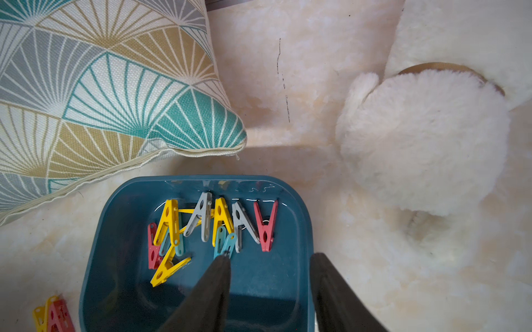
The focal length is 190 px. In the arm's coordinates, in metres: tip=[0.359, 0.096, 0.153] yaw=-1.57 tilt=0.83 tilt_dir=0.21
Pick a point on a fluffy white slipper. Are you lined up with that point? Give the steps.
Fluffy white slipper: pixel (423, 144)
Going straight down, the gripper lands at: (294, 249)
Error right in the image ≈ 0.104 m
Error up in the image ≈ 0.073 m
Image right, in the arm's axes = (cos(yaw), sin(yaw)) = (cos(-1.57), sin(-1.57)) = (0.001, -1.000)
Image up, in the arm's axes = (-sin(yaw), cos(yaw)) = (1.000, 0.001)
Move = error right · image right + error up · image up = 0.104 · (0.001, -1.000) + 0.073 · (1.000, 0.001) = (0.073, -0.104) m
Target = tip + move = (0.359, 0.096) + (0.073, -0.104) = (0.432, -0.008) m
Length of the move = √(0.073² + (-0.104)²) = 0.127 m
Lined up (within 0.02 m)? 0.127 ≥ 0.02, so no
